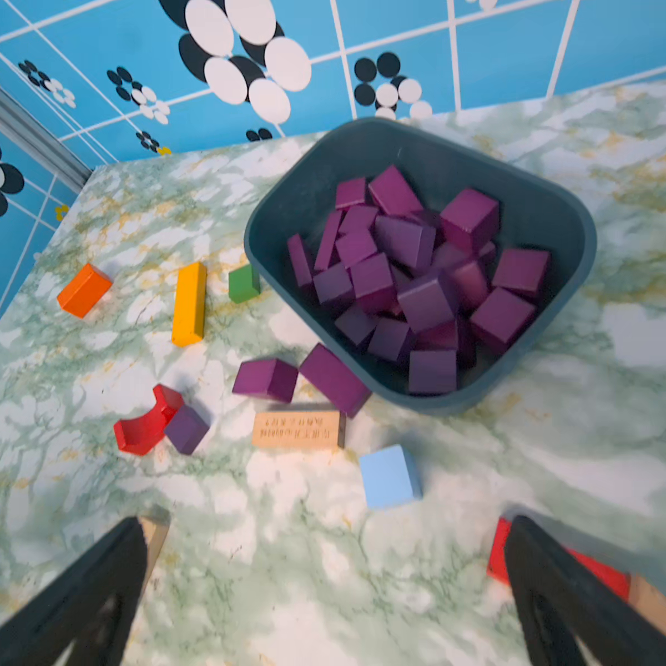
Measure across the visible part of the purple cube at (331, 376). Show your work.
Physical size ≈ 5.8 cm
Edge pixels: (308, 355), (362, 406)
Size in pixels = √((362 − 308)² + (406 − 355)²) = 74 px
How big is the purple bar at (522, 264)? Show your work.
Physical size ≈ 3.1 cm
Edge pixels: (513, 292), (528, 249)
Size in pixels = √((528 − 513)² + (292 − 249)²) = 46 px
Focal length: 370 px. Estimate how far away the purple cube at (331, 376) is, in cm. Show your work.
Distance from the camera = focal length × physical size ÷ size in pixels = 370 × 5.8 ÷ 74 = 29.0 cm
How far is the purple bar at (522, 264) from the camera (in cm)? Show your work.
Distance from the camera = focal length × physical size ÷ size in pixels = 370 × 3.1 ÷ 46 = 24.9 cm
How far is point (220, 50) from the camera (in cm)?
42.2
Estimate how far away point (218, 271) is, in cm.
41.5
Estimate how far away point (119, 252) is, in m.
0.510
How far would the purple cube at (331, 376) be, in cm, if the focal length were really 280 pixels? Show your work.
Distance from the camera = focal length × physical size ÷ size in pixels = 280 × 5.8 ÷ 74 = 21.9 cm
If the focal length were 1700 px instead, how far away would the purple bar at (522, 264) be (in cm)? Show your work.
Distance from the camera = focal length × physical size ÷ size in pixels = 1700 × 3.1 ÷ 46 = 114.6 cm
